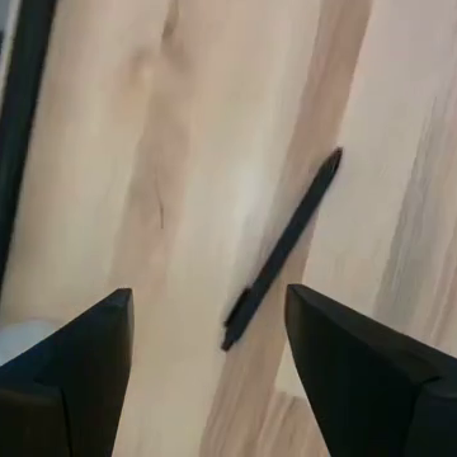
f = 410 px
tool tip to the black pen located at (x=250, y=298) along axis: 0.14 m
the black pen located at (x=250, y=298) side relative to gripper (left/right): right
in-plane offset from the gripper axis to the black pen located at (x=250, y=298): 0.04 m right, then 0.08 m down
